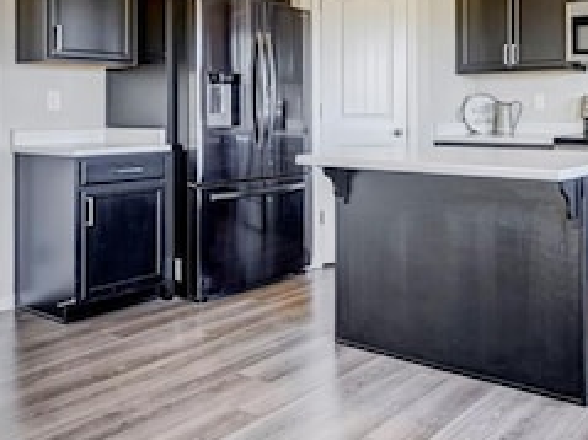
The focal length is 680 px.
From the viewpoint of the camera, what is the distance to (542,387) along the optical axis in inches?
101

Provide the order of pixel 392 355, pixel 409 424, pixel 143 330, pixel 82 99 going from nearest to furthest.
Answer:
pixel 409 424 → pixel 392 355 → pixel 143 330 → pixel 82 99

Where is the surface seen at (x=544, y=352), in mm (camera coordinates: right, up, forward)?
(962, -499, 2541)

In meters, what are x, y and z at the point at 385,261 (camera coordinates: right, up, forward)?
(0.42, -0.17, 3.01)

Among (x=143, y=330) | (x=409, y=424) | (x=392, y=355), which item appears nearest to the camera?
(x=409, y=424)

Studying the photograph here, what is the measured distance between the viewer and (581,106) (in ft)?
14.9

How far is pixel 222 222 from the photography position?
4.18 m

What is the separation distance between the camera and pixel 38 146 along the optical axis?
416cm

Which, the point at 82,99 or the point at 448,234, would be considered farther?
the point at 82,99

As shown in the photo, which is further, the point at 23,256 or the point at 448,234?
the point at 23,256

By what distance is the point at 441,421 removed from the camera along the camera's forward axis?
97.3 inches

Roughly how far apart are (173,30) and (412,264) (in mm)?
2114

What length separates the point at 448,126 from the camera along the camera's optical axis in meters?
5.21

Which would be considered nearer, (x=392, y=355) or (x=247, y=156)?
(x=392, y=355)

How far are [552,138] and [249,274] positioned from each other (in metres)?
2.31

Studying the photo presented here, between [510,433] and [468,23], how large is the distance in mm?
3409

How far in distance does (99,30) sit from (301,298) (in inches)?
75.7

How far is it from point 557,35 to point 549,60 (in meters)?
0.18

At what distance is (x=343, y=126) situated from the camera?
4.75m

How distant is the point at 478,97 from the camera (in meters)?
5.11

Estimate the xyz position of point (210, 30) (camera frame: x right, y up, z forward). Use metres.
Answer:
(-0.47, 1.12, 4.01)

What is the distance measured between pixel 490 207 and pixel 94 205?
220 centimetres

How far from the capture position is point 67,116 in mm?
4369
